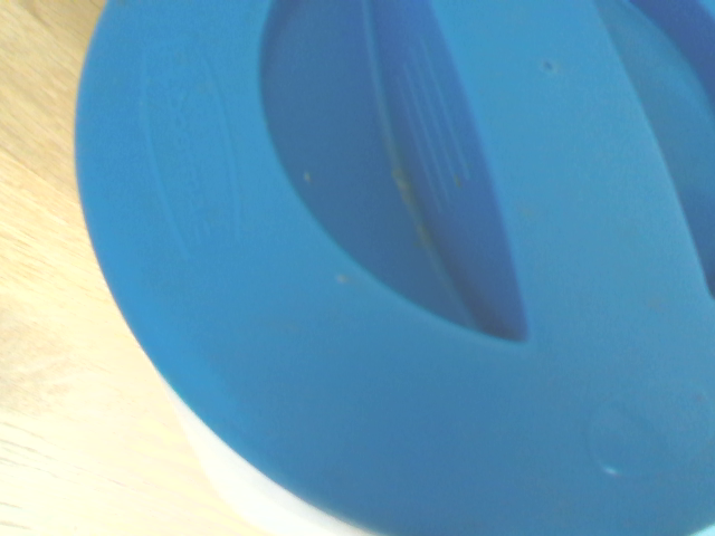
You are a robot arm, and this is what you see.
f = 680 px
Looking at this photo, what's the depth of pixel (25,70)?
around 27.0 cm
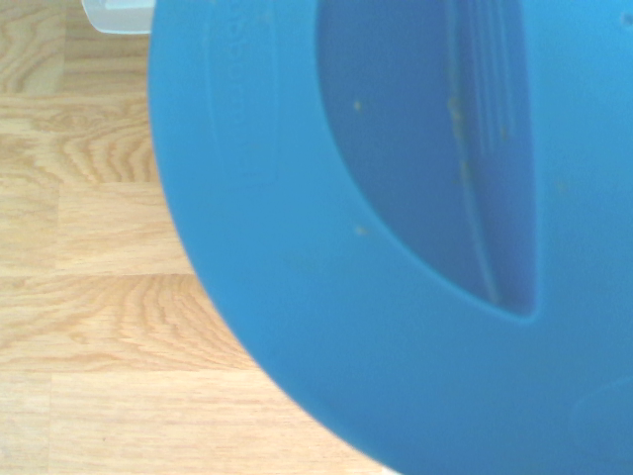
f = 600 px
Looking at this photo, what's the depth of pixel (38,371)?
around 31.4 cm
